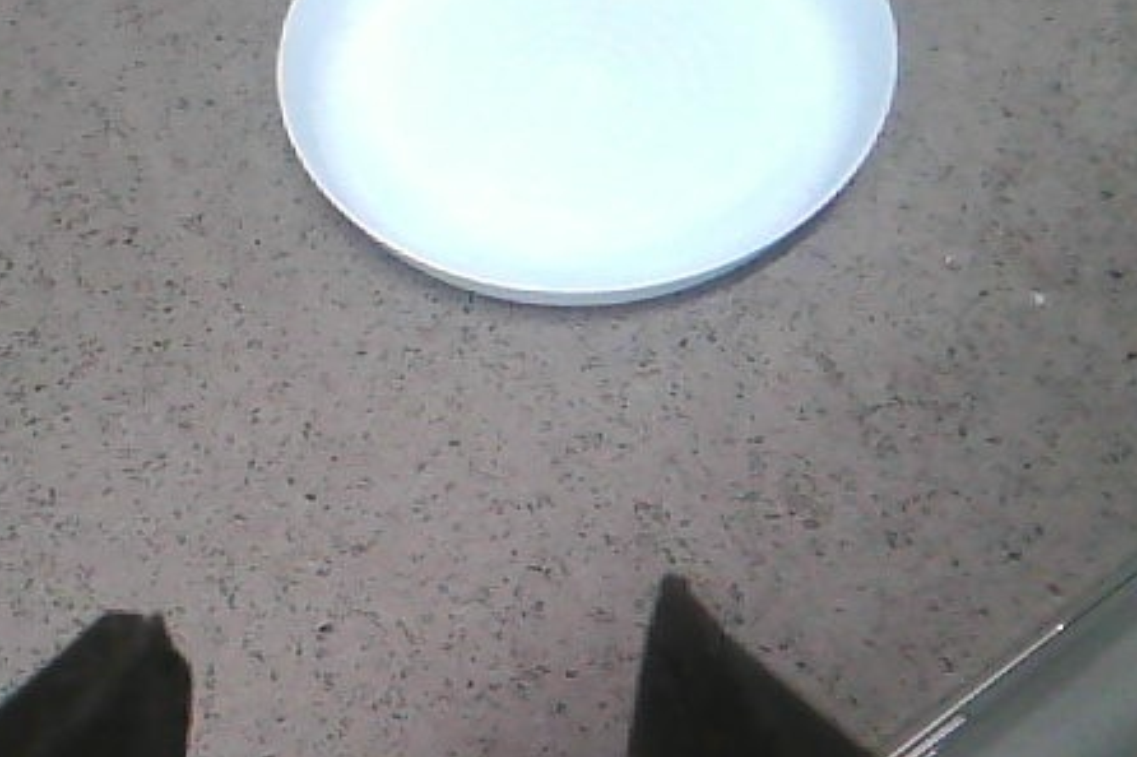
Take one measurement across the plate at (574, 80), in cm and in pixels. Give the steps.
Physical span ≈ 18.1 cm
Opposite edges: (279, 84), (893, 84)
Apparent span = 893 - 279 = 614 px
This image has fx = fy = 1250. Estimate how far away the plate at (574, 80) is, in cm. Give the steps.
Distance = focal length · physical span / apparent span = 1250 · 18.1 / 614 = 36.8 cm
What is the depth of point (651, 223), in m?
0.359
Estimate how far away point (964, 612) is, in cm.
29.7
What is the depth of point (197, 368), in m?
0.354
